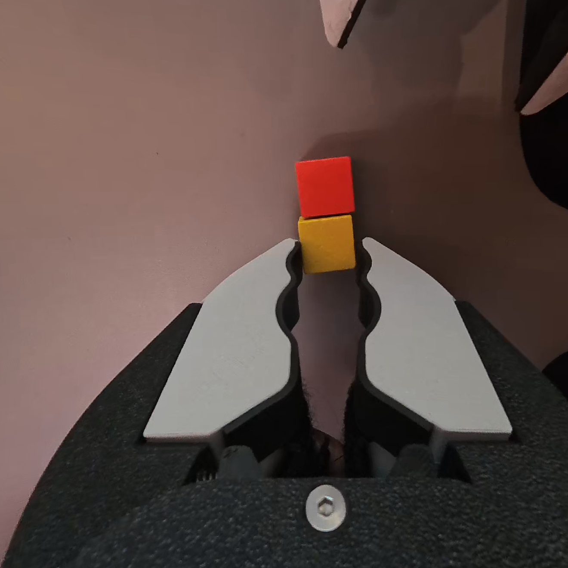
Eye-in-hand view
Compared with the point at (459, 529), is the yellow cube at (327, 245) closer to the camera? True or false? false
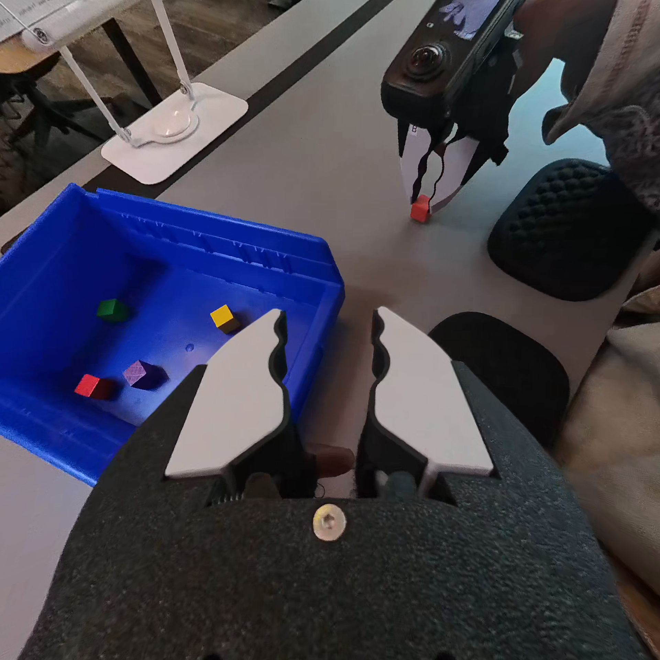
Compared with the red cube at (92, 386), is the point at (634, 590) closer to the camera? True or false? true
